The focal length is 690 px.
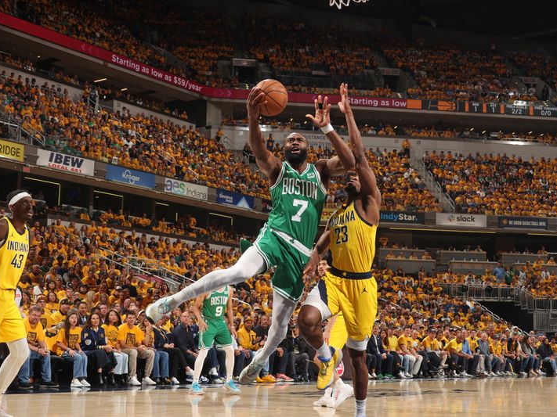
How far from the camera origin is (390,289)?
98.8 feet

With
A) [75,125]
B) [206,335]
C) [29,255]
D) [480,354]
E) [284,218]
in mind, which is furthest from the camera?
[75,125]

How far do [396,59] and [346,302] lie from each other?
4238 centimetres

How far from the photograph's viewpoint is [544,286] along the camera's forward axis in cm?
3307

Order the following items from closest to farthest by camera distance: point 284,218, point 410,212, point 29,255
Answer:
1. point 284,218
2. point 29,255
3. point 410,212

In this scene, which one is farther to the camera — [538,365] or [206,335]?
[538,365]

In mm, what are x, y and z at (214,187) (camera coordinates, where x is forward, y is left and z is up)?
(32489, 3014, 992)

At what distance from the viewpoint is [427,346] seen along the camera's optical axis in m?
20.3

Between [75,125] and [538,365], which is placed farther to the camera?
[75,125]

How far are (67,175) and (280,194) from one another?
2267cm

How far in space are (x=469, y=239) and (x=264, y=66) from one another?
16.6 m

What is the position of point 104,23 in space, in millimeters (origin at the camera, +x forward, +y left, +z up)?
(38201, 9616, 10222)

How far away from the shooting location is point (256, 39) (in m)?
46.0

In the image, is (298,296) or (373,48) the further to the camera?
(373,48)

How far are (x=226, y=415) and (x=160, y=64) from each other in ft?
108

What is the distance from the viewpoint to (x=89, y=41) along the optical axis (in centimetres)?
3464

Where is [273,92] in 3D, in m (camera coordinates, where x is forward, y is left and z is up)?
(6.44, 0.05, 1.08)

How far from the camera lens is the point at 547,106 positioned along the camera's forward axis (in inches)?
1742

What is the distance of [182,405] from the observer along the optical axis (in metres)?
8.73

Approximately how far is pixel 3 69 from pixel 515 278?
25.7 m

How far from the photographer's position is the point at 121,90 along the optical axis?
127 ft

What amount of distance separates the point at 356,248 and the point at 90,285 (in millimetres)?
11642

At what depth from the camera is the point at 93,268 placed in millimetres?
17975
